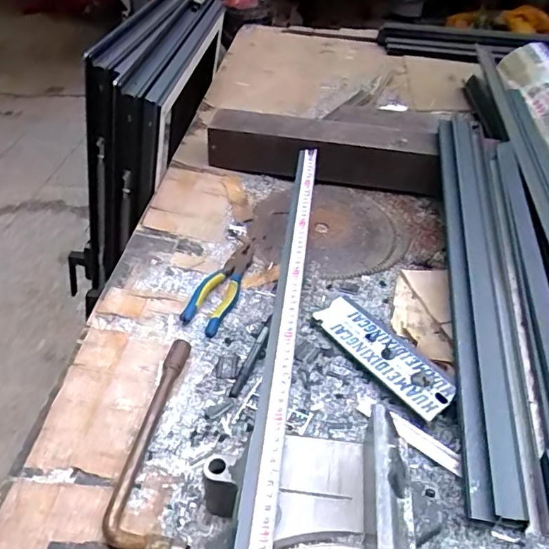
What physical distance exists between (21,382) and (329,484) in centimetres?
125.8

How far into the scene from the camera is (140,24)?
97.1 cm

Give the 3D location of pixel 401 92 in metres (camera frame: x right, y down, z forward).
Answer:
(0.300, -0.430, 1.264)

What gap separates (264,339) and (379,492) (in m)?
0.316

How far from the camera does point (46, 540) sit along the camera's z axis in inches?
19.24

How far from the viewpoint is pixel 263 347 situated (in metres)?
0.671

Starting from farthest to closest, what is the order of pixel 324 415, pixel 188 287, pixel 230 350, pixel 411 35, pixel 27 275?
pixel 27 275, pixel 411 35, pixel 188 287, pixel 230 350, pixel 324 415

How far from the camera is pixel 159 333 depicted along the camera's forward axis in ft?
2.265

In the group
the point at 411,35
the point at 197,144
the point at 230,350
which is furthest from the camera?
the point at 411,35

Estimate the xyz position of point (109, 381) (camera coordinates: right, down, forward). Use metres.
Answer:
(-0.194, 0.126, 0.628)

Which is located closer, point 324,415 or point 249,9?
point 324,415

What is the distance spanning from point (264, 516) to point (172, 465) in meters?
0.176

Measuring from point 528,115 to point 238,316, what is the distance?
70.8cm

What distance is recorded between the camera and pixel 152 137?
0.840 metres

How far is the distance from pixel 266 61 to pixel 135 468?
3.621ft

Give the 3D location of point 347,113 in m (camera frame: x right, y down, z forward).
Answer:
(0.139, -0.307, 1.017)

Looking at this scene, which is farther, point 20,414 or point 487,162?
point 20,414

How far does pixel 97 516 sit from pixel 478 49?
1.363 meters

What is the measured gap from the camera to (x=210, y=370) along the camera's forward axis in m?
0.653

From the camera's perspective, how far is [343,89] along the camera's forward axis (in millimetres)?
1255

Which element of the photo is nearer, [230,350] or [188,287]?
[230,350]

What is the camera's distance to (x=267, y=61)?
134.6cm

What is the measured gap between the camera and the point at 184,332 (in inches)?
27.45
